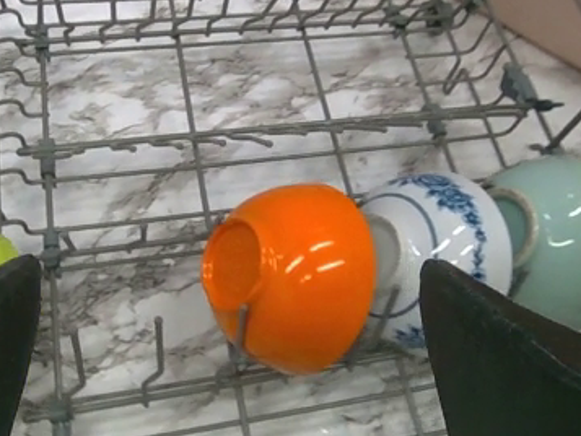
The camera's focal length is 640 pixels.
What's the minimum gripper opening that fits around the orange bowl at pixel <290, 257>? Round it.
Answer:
Close to 10 cm.
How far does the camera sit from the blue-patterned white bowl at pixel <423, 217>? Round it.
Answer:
Close to 37 cm.
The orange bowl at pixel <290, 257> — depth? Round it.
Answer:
Its depth is about 35 cm.
